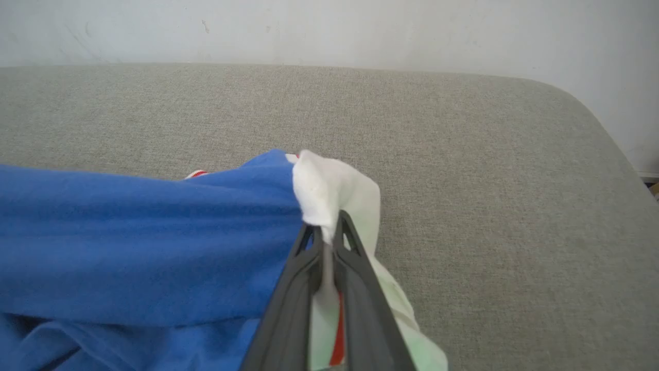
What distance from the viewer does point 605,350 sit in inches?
5.91

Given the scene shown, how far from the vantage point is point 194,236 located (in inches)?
4.86

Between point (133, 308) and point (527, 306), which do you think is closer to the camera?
point (133, 308)

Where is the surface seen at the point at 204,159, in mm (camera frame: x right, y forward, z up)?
(-107, 220, 21)

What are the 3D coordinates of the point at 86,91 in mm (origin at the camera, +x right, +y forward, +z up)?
(-286, 291, 109)

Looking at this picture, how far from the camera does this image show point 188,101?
27.4 centimetres

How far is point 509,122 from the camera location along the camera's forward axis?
26.9 cm

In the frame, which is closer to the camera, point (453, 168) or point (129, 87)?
point (453, 168)

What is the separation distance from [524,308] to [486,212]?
7.1cm

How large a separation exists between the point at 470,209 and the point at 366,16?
1.074 feet

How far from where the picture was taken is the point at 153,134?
9.38 inches

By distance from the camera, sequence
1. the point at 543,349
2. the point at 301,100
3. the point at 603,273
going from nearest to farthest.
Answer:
the point at 543,349, the point at 603,273, the point at 301,100

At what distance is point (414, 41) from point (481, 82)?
0.14m

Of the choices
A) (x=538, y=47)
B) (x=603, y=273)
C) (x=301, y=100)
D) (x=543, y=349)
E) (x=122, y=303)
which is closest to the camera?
(x=122, y=303)

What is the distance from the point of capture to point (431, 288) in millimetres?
165

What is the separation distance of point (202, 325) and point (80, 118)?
27.2 centimetres

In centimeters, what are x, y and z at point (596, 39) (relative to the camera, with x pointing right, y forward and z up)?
(41.1, 36.1, 21.9)

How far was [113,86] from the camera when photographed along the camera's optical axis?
0.30m

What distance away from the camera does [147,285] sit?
0.379ft

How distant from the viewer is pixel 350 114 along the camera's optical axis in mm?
264

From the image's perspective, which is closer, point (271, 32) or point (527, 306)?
point (527, 306)

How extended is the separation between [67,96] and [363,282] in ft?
1.32

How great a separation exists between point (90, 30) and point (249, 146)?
46.6cm
